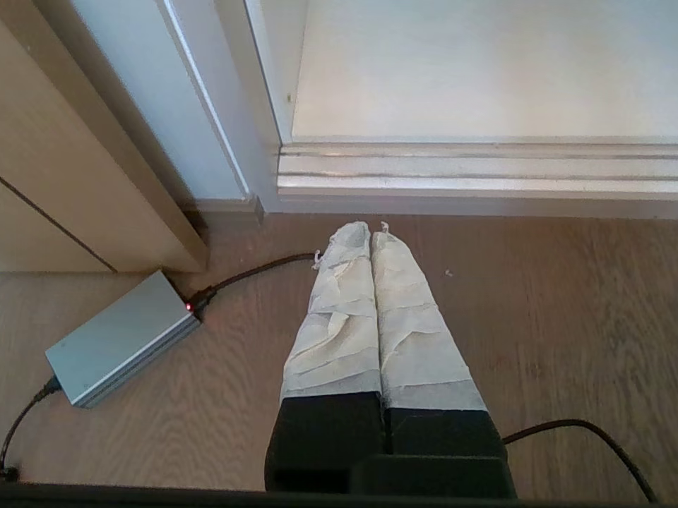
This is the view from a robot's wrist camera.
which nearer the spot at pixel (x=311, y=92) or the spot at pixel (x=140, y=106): The spot at pixel (x=140, y=106)
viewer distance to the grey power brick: 680 millimetres
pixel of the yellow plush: Not in frame
